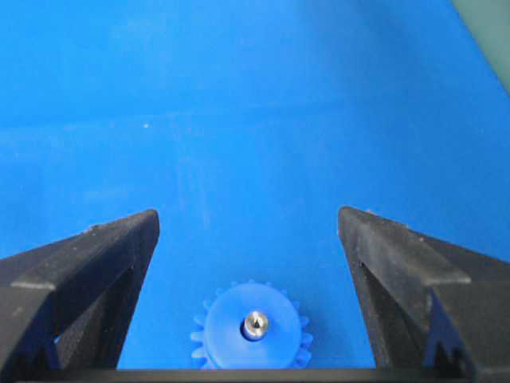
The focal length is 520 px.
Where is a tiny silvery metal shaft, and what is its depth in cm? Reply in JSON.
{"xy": [256, 326], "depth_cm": 25.3}
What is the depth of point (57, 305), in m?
0.090
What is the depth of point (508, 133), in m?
0.393
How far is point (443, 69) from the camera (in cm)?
42.8
